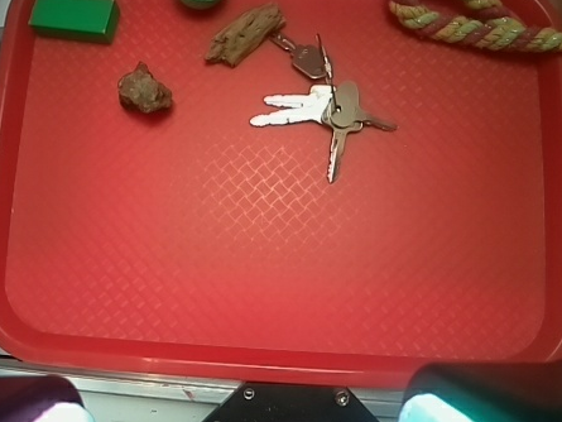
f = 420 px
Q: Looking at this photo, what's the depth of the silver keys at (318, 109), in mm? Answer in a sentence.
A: The silver keys at (318, 109) is at a depth of 303 millimetres.
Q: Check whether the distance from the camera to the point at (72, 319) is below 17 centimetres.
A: no
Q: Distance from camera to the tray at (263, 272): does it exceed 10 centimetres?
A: yes
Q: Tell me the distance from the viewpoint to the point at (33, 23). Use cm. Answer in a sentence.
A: Along the camera's viewing axis, the point at (33, 23) is 28.8 centimetres out.
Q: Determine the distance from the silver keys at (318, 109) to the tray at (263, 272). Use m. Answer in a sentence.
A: As the crow flies, the silver keys at (318, 109) to the tray at (263, 272) is 0.120 metres.
